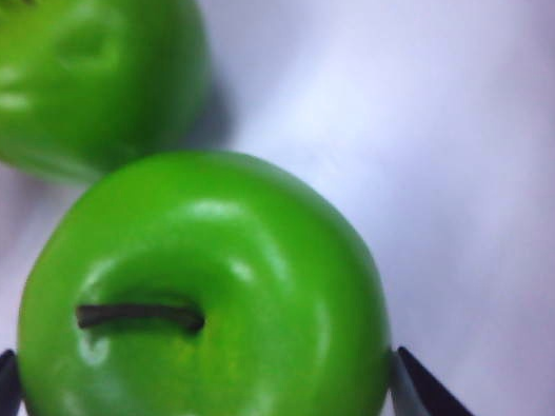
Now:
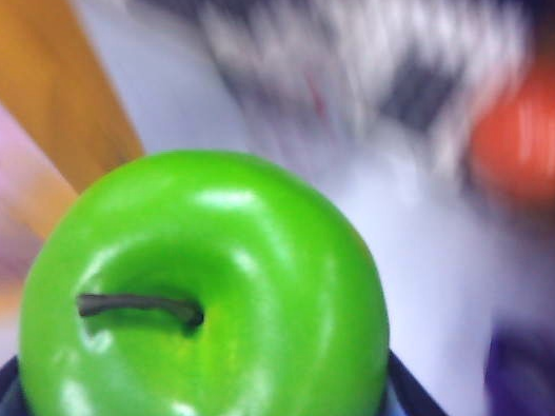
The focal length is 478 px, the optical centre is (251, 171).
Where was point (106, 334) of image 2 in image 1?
moved
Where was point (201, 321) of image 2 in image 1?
moved
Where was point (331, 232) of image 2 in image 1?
moved
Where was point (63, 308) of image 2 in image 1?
moved
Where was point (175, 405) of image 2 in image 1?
moved
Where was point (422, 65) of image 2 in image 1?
out of view
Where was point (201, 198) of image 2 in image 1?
moved
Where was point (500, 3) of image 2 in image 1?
out of view
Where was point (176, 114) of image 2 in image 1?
out of view
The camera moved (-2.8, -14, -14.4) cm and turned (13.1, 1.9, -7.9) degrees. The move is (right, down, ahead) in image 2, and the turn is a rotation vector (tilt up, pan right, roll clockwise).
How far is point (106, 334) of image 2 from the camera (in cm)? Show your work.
In image 1: it moved, so can't triangulate
Depth by eye ~ 8.6 cm
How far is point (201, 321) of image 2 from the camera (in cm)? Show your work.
In image 1: it moved, so can't triangulate
Depth by eye ~ 8.7 cm
